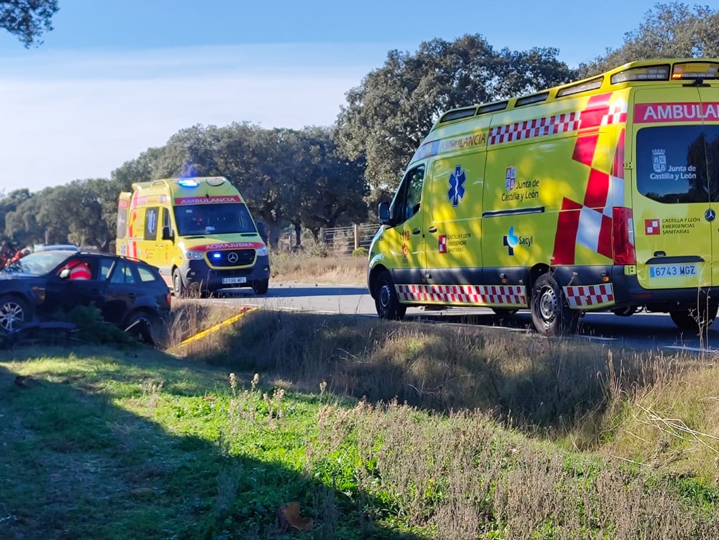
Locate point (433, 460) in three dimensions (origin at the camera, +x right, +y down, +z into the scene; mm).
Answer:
(458, 1189, 5777)

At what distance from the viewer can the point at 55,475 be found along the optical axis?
6143 mm

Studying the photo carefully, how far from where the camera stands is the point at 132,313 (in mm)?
15186

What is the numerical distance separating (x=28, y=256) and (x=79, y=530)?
11313 millimetres

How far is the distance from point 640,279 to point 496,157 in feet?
9.46

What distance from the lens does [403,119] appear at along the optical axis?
117 feet

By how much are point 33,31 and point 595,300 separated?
40.1 ft

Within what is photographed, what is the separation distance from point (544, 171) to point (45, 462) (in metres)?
7.15

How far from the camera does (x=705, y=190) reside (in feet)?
35.0

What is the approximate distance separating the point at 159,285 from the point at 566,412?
29.2 ft

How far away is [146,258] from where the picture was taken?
24097 millimetres

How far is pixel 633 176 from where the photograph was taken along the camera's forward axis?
33.8ft

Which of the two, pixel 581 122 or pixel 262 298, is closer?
pixel 581 122

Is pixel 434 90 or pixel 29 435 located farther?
pixel 434 90

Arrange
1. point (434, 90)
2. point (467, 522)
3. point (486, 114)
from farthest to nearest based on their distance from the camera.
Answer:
1. point (434, 90)
2. point (486, 114)
3. point (467, 522)

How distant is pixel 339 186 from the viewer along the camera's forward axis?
5397cm

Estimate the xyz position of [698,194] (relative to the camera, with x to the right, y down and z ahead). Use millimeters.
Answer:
(3800, -851, 10628)

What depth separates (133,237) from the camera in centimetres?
2530

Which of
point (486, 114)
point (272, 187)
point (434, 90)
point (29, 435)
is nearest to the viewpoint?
point (29, 435)

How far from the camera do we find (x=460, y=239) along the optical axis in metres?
13.1

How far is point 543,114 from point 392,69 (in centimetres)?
2587

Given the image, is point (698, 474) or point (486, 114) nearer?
point (698, 474)

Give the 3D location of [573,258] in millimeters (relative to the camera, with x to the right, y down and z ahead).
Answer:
(2500, -139, 10969)
